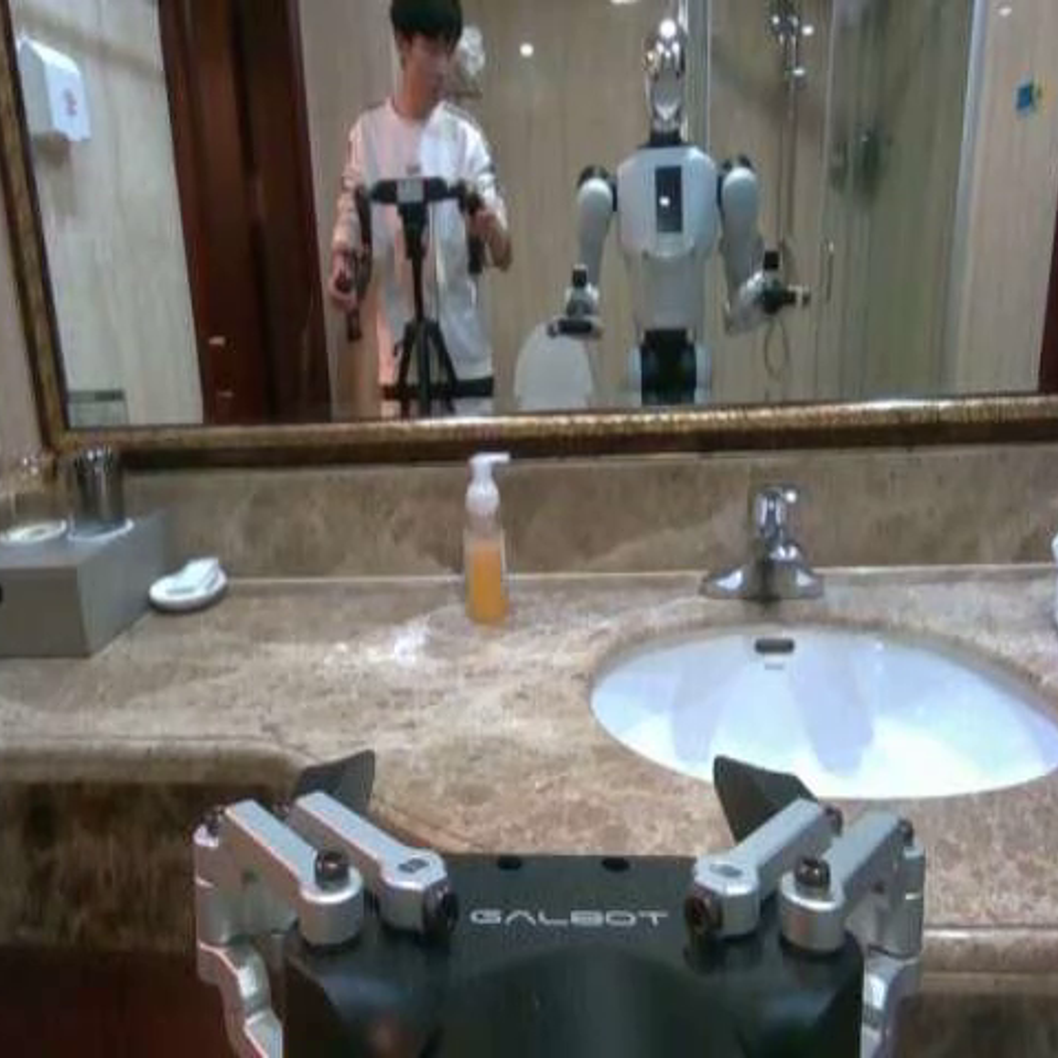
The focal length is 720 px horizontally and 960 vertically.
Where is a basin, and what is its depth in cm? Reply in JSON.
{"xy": [832, 708], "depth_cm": 76.6}
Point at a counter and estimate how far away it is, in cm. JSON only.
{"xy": [349, 708], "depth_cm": 74.8}
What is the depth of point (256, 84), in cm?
218.8
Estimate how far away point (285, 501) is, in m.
1.02
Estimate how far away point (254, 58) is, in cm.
217.1
